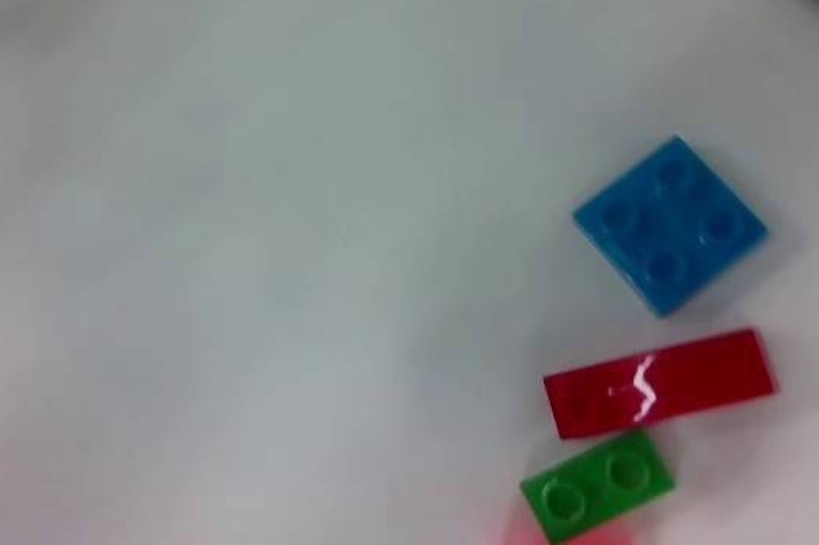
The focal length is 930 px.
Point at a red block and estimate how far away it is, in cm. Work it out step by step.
Location: (649, 386)
Endpoints: (552, 411), (765, 358)
Size in pixels = √((765 − 552)² + (411 − 358)²) = 219 px
Actual size ≈ 4.9 cm
Depth = focal length × actual size / size in pixels = 930 × 4.9 / 219 = 20.8 cm
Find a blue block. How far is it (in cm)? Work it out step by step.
Location: (669, 224)
Endpoints: (618, 268), (722, 181)
Size in pixels = √((722 − 618)² + (268 − 181)²) = 136 px
Actual size ≈ 3.2 cm
Depth = focal length × actual size / size in pixels = 930 × 3.2 / 136 = 21.9 cm
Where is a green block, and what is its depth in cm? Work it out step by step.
Location: (621, 474)
Endpoints: (536, 515), (657, 456)
Size in pixels = √((657 − 536)² + (515 − 456)²) = 135 px
Actual size ≈ 3.1 cm
Depth = focal length × actual size / size in pixels = 930 × 3.1 / 135 = 21.4 cm
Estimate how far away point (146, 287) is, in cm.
26.8
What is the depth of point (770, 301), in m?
0.225
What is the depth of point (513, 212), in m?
0.246
